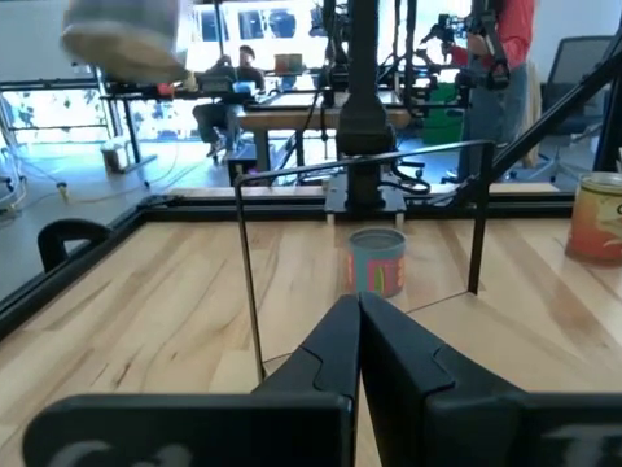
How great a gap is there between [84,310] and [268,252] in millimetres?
232

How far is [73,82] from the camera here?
3.807 m

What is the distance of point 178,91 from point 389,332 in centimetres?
375.8

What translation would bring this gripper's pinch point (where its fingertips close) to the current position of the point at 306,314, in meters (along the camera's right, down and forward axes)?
(-0.016, 0.064, 0.328)

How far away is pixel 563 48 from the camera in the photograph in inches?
126.43

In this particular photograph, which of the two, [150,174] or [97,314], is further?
[150,174]

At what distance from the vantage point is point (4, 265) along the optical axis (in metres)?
2.407

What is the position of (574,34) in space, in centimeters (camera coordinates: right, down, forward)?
(220.5, -166.3, 346.3)

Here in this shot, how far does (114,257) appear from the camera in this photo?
0.582 m

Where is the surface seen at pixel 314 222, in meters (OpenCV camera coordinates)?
(0.005, -0.017, 0.672)

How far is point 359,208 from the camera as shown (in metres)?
0.662

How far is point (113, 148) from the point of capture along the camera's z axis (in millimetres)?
3769

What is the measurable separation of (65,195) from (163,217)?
10.617ft

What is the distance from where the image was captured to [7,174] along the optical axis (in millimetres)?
3515

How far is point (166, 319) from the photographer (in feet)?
1.442

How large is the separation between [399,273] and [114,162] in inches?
154.11

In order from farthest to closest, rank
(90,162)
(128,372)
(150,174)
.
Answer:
(90,162) > (150,174) > (128,372)

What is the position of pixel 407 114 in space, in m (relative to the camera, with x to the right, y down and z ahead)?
(0.444, -0.545, 1.929)

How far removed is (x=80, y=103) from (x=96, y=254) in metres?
4.043

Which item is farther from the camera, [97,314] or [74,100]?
[74,100]

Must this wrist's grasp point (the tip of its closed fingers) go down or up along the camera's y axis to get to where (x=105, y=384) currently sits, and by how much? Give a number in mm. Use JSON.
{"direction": "down", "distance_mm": 108}

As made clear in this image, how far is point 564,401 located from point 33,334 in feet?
1.647

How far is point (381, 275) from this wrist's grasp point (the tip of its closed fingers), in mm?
345

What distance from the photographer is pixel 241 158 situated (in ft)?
8.582

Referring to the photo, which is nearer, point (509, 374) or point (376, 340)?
point (376, 340)

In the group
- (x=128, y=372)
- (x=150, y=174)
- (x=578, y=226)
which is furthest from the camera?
(x=150, y=174)

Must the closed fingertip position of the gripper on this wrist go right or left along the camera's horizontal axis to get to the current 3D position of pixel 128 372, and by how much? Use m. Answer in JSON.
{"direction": "left", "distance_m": 0.171}
